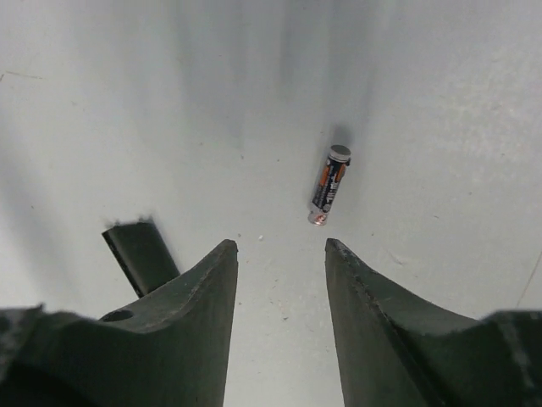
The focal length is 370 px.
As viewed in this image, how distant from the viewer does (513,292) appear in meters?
0.183

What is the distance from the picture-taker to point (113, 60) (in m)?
0.186

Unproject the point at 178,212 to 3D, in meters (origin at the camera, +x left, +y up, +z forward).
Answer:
(0.055, -0.005, 0.221)

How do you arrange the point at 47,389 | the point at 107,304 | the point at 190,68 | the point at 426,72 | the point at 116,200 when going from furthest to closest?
the point at 107,304 → the point at 116,200 → the point at 190,68 → the point at 426,72 → the point at 47,389

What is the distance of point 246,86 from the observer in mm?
173

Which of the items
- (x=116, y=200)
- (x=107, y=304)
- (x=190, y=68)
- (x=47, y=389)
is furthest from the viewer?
(x=107, y=304)

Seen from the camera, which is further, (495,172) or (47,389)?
(495,172)

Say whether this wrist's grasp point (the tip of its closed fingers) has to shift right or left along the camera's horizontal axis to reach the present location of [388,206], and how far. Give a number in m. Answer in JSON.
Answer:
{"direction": "right", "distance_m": 0.055}

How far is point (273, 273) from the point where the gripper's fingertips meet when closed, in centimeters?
7.8

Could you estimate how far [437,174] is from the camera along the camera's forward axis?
166 mm

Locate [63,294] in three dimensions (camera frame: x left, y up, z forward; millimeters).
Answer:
(167, -73, 296)

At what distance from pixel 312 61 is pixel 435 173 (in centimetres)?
7.6

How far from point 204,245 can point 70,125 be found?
104 mm

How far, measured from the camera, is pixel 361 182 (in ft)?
0.587

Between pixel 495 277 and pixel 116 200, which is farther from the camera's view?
pixel 116 200

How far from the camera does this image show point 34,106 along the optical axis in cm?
21.4

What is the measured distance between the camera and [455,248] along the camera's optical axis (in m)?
0.181

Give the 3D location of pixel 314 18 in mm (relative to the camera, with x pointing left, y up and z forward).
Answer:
(-18, 77, 151)

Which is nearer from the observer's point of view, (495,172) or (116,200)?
(495,172)

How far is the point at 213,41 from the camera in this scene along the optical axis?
167 millimetres

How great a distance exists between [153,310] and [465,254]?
161mm

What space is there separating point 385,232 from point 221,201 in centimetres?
9.2

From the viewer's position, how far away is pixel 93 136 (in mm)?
212

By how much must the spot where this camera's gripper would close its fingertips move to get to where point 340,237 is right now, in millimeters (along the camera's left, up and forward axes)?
(-33, -1, 48)

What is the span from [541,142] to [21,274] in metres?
0.359

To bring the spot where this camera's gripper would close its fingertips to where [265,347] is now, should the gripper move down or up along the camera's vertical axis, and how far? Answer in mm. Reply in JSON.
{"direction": "down", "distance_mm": 84}

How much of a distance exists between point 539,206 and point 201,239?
0.179m
